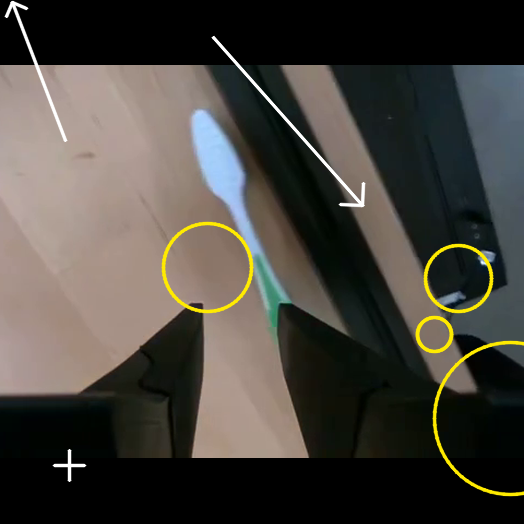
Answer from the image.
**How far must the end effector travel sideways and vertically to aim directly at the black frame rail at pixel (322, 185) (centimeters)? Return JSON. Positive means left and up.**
{"left_cm": -2.8, "up_cm": 3.6}

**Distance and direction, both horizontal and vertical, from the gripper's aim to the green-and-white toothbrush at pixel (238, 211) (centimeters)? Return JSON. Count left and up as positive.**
{"left_cm": 0.0, "up_cm": 2.4}

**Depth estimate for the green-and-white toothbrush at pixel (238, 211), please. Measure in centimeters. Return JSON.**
{"value_cm": 13.7}

